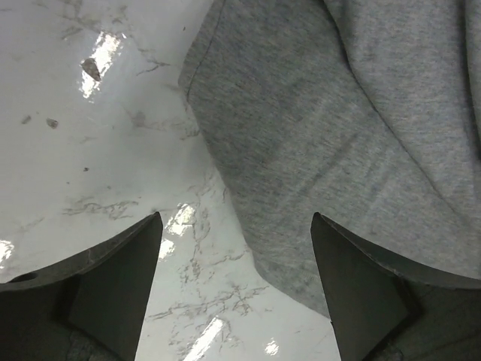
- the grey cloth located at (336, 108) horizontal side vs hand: Right
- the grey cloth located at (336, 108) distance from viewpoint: 7 in
